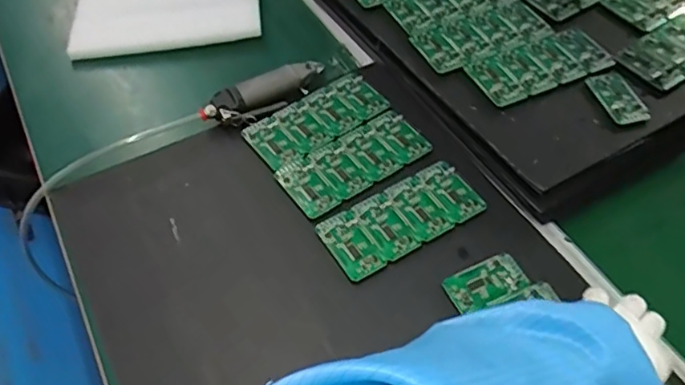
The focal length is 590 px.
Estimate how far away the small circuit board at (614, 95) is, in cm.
64.2
